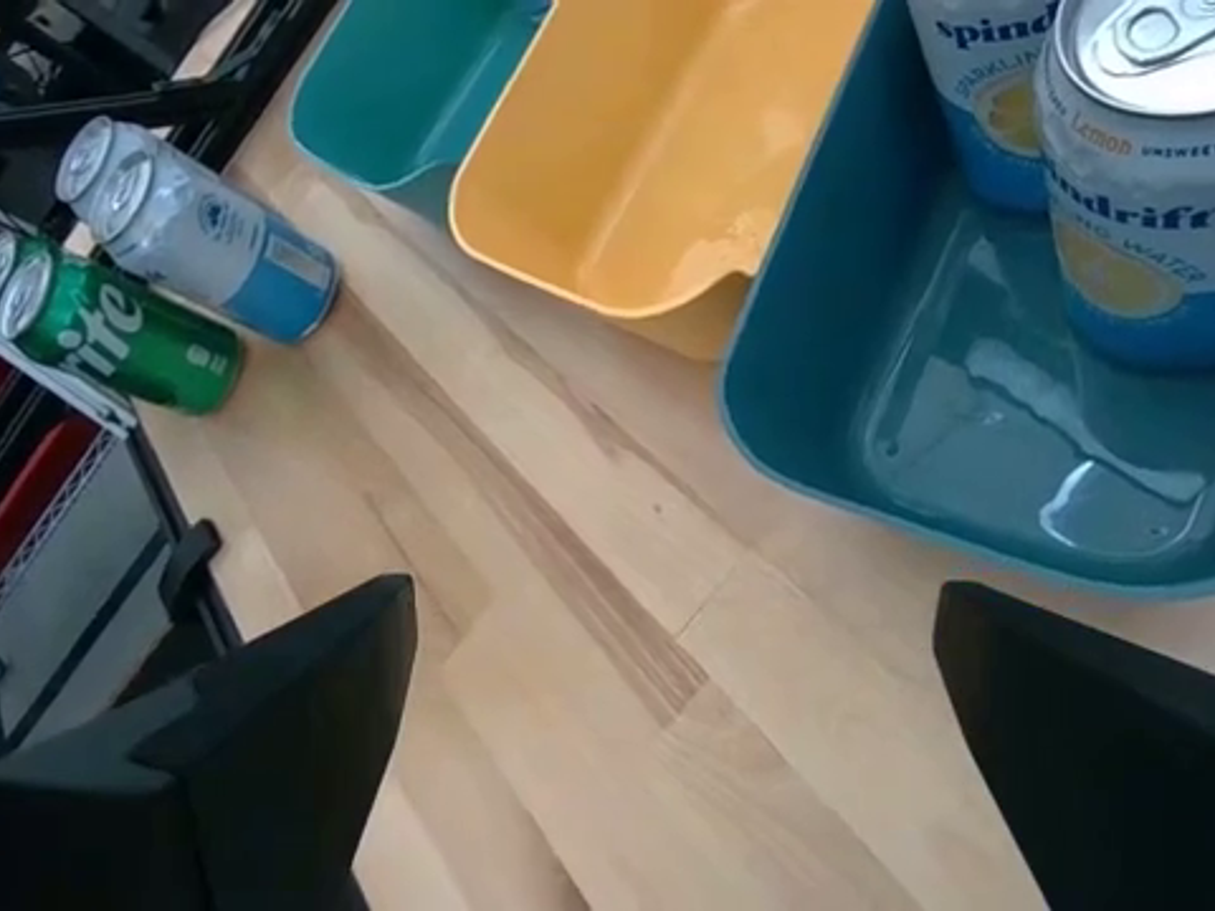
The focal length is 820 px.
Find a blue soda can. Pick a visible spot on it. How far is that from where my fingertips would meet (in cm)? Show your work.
Where the fingertips would meet: pixel (678, 602), depth: about 10.9 cm
Blue soda can: pixel (188, 236), depth: about 42.1 cm
Forward = object depth - fingertip depth = 42.1 - 10.9 = 31.2 cm
Right of the fingertips: about -22.3 cm
Down from the fingertips: about -13.5 cm
Distance = sqrt(forward^2 + right^2 + down^2) = sqrt(31.2^2 + (-22.3)^2 + (-13.5)^2) = 40.7 cm
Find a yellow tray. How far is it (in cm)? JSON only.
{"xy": [634, 163], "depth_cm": 38.8}
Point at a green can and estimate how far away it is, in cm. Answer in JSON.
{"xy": [82, 317], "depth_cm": 44.7}
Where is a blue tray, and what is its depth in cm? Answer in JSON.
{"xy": [920, 401], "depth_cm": 28.7}
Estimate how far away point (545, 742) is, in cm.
33.3
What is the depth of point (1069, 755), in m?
0.08
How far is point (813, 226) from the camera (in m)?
0.25
